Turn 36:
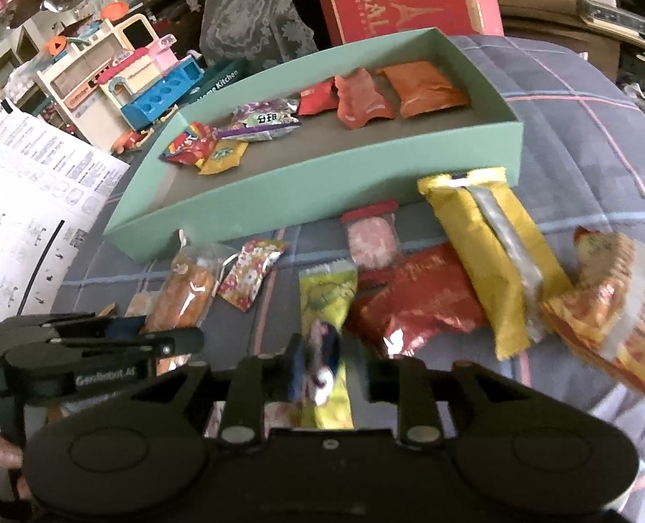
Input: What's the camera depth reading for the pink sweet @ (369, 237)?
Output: 20.4 centimetres
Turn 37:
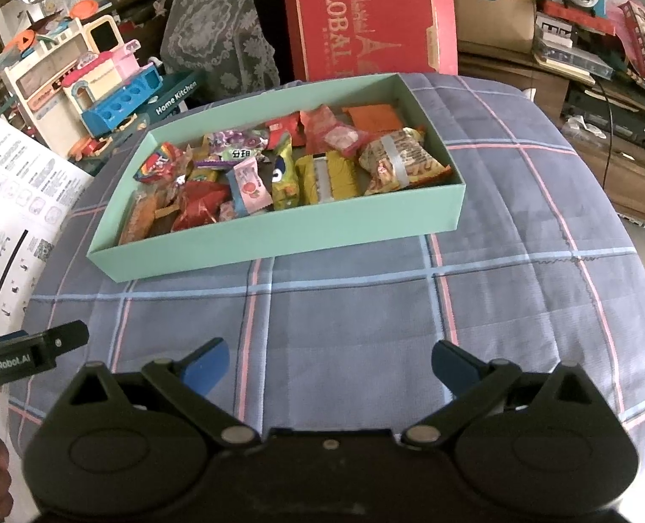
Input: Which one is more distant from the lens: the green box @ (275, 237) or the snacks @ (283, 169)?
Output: the snacks
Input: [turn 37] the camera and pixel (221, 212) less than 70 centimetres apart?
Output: yep
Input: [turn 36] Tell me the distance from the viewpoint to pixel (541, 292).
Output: 13.1 centimetres
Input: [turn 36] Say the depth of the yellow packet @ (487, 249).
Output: 14.7 centimetres
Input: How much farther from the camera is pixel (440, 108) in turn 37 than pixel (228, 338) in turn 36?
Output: 18.0 centimetres
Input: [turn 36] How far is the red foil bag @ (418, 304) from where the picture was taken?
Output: 15.4 centimetres
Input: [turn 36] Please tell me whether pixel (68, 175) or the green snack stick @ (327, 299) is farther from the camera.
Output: pixel (68, 175)
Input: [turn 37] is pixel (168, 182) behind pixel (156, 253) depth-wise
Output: yep
